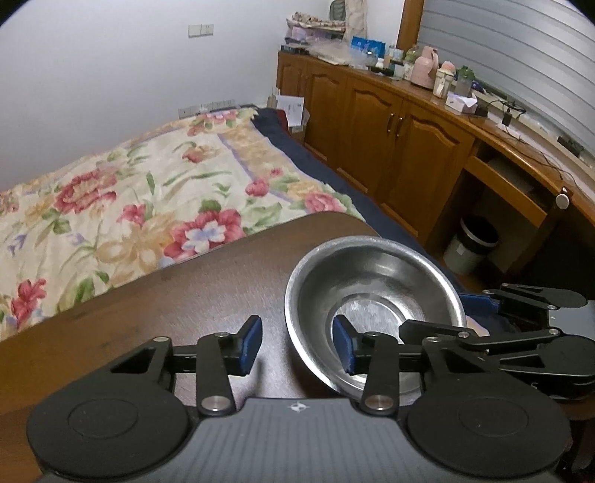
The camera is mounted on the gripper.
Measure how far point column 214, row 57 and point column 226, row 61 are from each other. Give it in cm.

9.6 cm

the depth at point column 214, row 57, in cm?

139.2 cm

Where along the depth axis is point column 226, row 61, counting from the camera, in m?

1.462 m

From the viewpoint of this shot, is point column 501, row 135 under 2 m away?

Yes

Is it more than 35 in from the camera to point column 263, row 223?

No

